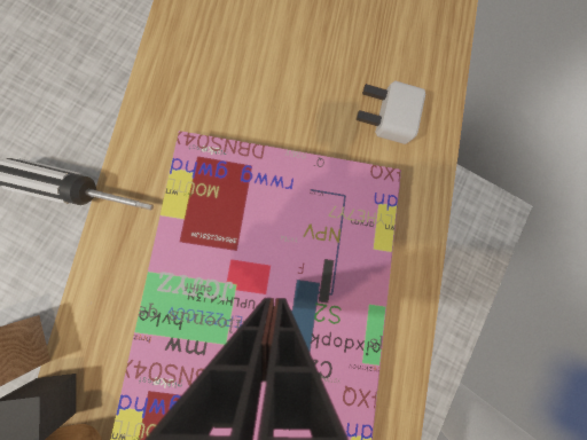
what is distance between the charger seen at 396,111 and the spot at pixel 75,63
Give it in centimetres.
24.2 centimetres.
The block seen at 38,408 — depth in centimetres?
13.4 centimetres.
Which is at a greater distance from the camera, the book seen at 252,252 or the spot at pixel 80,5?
The spot at pixel 80,5.
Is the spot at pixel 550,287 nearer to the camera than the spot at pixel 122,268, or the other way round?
The spot at pixel 122,268.
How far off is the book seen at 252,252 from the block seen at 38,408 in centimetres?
14.5 centimetres.
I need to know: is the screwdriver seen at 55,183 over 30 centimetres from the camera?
Nope.
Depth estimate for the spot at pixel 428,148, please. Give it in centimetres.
19.2 centimetres.
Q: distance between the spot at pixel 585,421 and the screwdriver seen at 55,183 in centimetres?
177.6 centimetres.
